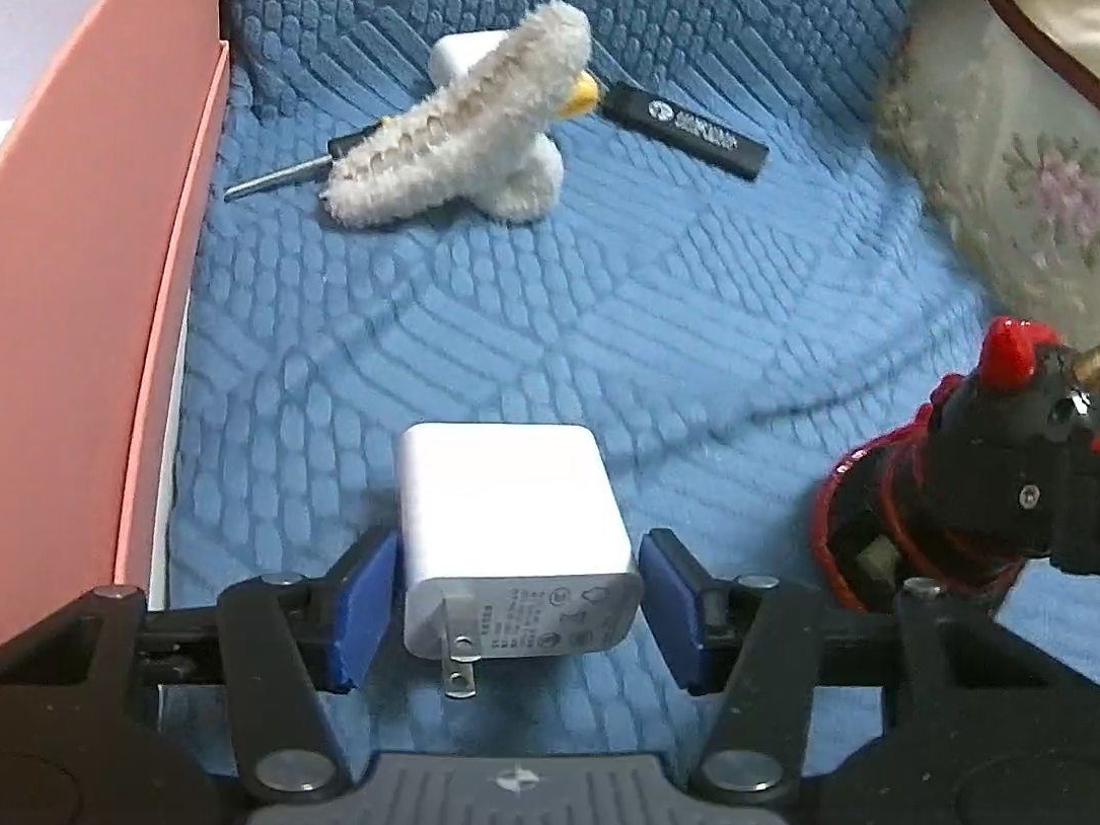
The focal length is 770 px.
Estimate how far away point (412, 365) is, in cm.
23.6
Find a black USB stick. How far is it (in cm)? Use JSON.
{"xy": [684, 132], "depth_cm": 34.6}
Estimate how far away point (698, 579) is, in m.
0.120
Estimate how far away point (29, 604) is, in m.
0.097
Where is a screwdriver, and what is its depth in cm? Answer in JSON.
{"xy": [280, 176], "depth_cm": 27.9}
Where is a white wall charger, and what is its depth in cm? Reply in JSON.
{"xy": [513, 532], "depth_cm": 14.5}
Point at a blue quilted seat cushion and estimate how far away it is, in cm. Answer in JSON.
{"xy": [622, 339], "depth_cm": 26.2}
